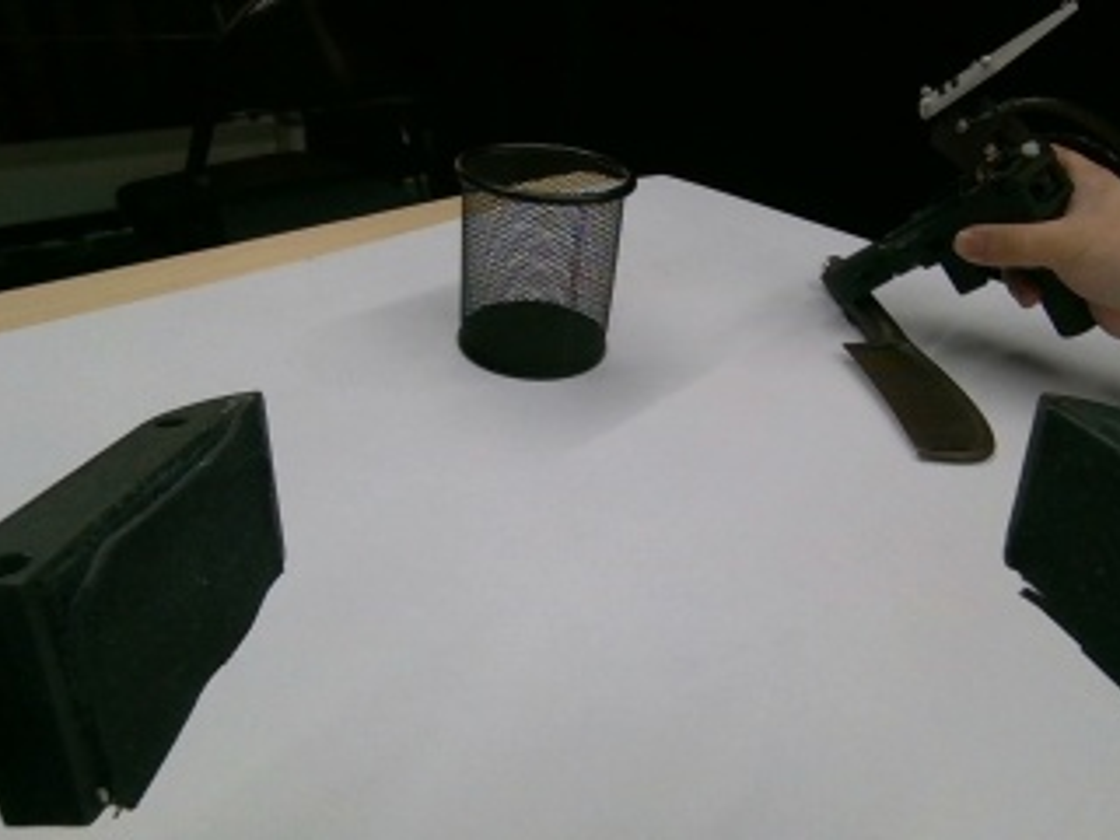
The breadth of the cup is about 2.9 in.
The estimated depth of the cup from the camera is 14.7 in.
